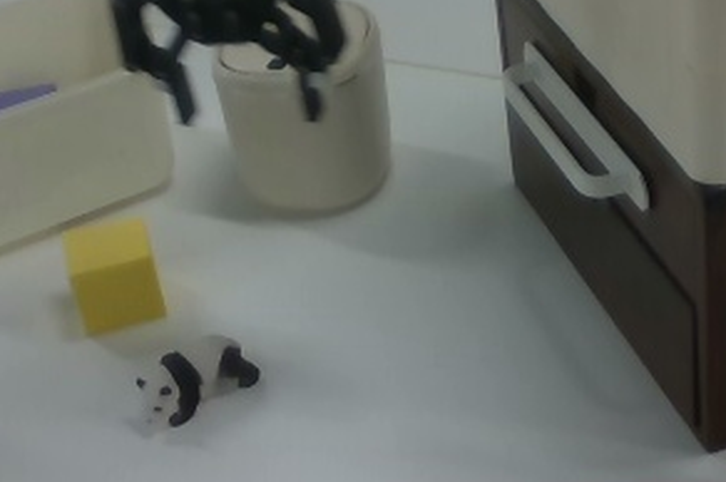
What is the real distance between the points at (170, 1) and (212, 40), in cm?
3.7
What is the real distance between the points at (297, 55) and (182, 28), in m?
0.075
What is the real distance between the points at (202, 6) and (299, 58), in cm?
6.9
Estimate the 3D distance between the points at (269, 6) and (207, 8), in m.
0.041
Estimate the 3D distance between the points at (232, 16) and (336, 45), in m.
0.069
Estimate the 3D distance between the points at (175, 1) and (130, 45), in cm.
5.0
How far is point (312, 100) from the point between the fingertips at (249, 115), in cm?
5.1
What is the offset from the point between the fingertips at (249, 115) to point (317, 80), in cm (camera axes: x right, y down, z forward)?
4.6, -2.2, -3.8
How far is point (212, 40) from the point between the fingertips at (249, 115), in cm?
6.6
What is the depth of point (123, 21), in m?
0.968
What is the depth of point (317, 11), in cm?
93.0
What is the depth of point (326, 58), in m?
0.947
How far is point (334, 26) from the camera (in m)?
0.957
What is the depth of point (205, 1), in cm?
94.6
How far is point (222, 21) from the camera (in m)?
0.951
